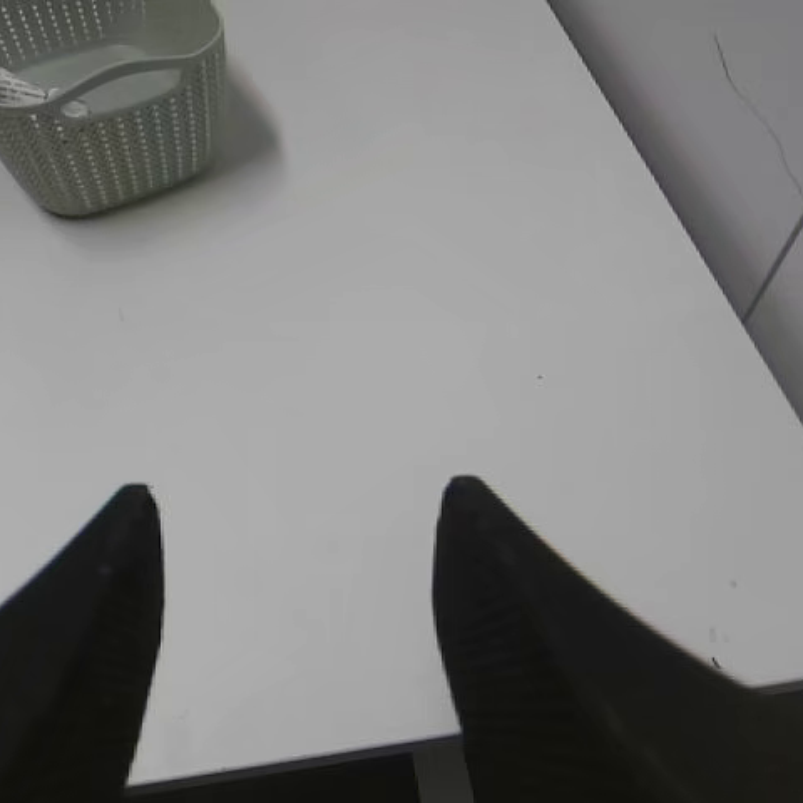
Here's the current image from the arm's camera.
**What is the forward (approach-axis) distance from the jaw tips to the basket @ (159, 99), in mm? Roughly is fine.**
372 mm ahead.

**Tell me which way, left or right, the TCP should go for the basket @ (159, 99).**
Should be left.

